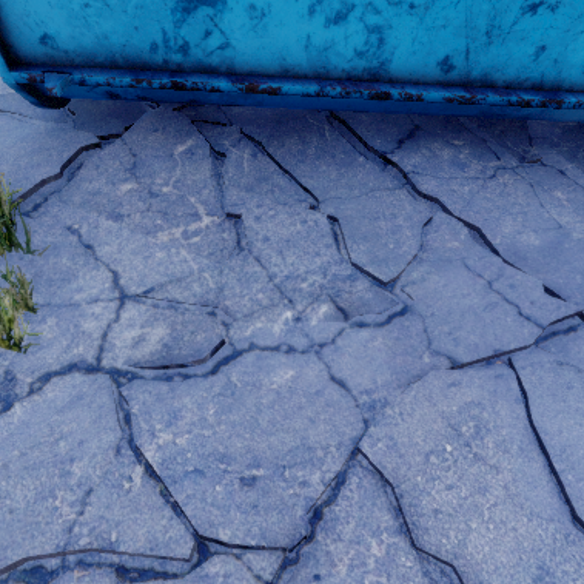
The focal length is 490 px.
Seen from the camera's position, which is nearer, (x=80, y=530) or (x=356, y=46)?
(x=80, y=530)

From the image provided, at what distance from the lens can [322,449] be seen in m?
2.07

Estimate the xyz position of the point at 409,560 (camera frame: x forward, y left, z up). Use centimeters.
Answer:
(181, -44, -99)

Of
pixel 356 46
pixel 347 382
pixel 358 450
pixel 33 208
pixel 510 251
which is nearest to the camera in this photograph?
pixel 358 450

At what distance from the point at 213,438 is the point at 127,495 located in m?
0.38

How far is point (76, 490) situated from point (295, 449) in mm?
854

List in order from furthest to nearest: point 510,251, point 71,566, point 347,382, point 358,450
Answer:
point 510,251, point 347,382, point 358,450, point 71,566

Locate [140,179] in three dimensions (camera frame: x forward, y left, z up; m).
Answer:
(3.19, 0.95, 0.72)

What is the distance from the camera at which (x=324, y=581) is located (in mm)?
1763

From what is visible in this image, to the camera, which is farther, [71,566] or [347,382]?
[347,382]

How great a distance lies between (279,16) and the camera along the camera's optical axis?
2.52 meters

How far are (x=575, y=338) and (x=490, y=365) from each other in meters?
0.55

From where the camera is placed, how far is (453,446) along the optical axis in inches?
82.0

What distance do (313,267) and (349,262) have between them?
0.22 metres

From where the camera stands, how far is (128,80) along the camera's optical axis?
277cm

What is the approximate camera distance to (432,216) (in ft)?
9.99

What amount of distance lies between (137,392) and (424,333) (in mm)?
1395

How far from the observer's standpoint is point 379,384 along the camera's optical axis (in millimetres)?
2313

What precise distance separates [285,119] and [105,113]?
1.32 metres

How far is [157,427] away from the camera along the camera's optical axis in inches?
82.8

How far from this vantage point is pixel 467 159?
3444 mm

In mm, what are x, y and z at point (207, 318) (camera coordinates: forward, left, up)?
(2465, 411, -129)

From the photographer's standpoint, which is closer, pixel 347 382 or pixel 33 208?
pixel 347 382
